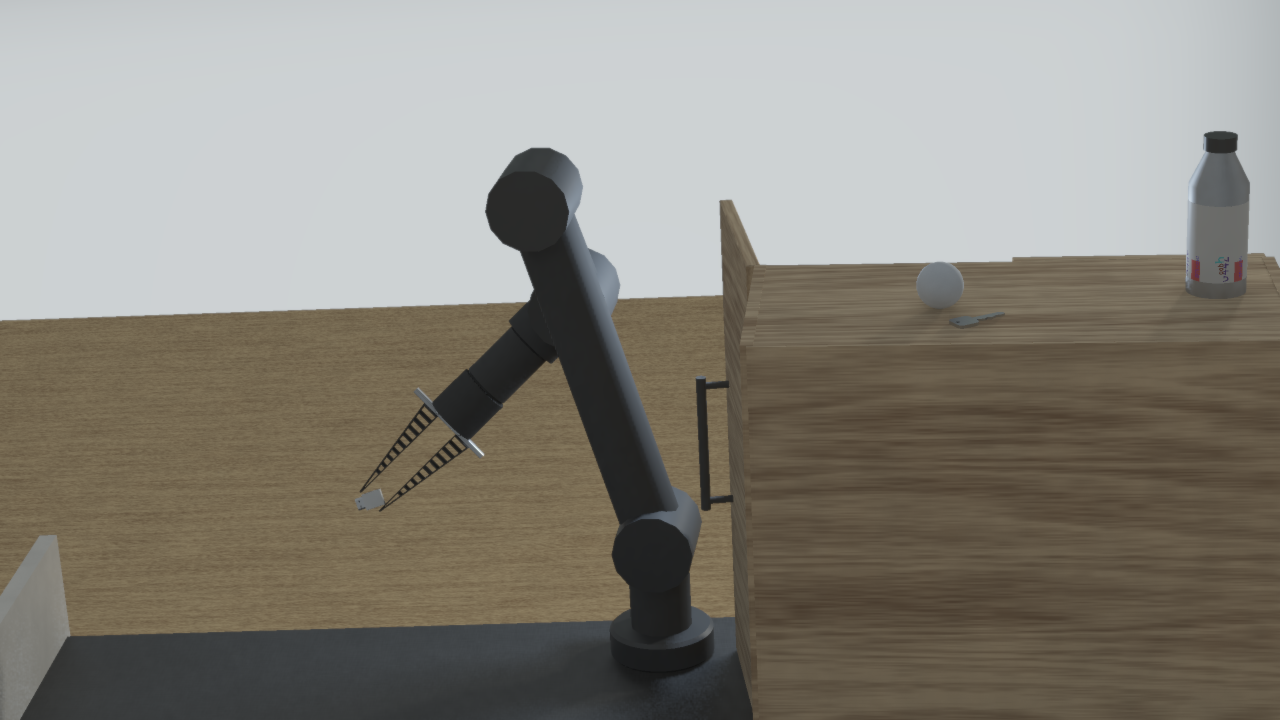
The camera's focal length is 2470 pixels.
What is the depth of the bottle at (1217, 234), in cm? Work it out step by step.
True span: about 15.1 cm
Edges: (1215, 298), (1221, 131)
Apparent span = sqrt((1221 - 1215)^2 + (298 - 131)^2) = 167 px
Distance = focal length * true span / apparent span = 2470 * 15.1 / 167 = 223.3 cm
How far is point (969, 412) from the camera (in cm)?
216.8
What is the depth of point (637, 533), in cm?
270.2
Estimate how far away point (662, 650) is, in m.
2.735
